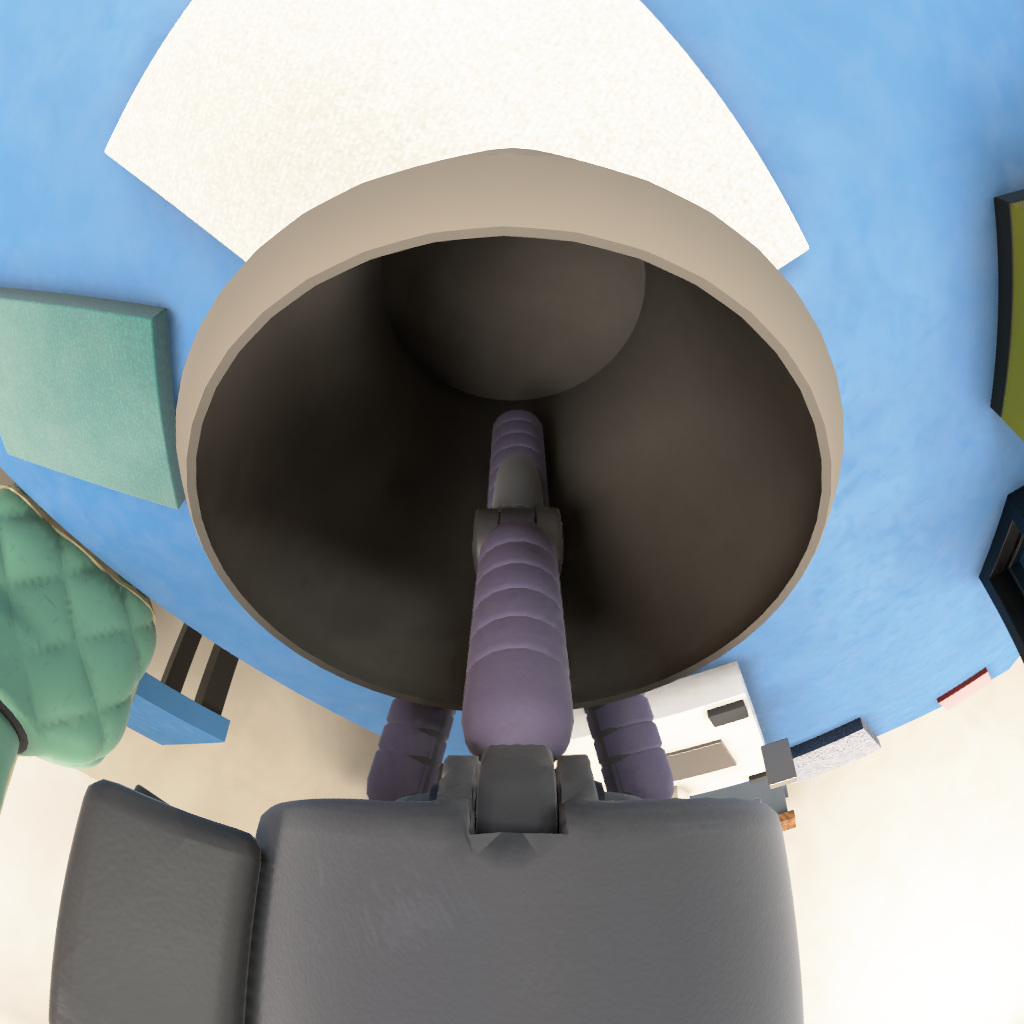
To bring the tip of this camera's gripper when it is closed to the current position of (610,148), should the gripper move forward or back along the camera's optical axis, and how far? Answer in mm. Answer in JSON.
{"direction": "forward", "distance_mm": 40}

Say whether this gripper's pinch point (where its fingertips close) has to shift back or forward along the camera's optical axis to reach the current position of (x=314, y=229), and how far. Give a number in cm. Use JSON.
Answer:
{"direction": "back", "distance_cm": 10.2}

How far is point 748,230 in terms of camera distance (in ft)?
0.64

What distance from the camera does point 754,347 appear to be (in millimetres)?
61

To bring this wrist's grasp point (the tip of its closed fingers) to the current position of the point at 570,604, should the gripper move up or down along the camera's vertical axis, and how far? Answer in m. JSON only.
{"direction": "down", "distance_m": 0.028}

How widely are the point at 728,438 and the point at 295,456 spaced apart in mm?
79

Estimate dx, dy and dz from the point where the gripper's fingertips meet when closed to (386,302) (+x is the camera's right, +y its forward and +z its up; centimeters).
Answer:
(-4.0, 0.2, 5.5)

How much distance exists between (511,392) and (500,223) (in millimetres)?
132

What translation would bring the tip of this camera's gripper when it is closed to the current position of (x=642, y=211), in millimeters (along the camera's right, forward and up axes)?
(8, -104, 12)

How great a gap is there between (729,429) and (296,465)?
79 mm

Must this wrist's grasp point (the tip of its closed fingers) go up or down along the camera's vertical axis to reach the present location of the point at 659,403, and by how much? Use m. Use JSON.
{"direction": "up", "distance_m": 0.018}

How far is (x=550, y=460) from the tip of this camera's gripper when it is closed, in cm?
1.0

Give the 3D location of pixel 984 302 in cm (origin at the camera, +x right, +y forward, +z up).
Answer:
(36.2, 21.5, 16.1)

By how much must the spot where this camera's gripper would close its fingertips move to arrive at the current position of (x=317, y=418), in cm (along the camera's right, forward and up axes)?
(-4.1, -4.1, 1.0)

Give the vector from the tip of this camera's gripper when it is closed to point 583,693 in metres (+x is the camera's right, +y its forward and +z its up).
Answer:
(0.011, -0.052, -0.041)

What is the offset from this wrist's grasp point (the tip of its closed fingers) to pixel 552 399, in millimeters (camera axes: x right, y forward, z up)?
(12, 23, 28)

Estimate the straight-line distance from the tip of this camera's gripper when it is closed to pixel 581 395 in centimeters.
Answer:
3.9

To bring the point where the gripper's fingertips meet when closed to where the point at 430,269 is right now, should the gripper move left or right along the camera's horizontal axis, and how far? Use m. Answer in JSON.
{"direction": "left", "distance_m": 0.026}

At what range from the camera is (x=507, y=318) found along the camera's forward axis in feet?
0.46

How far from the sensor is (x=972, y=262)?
0.648 ft
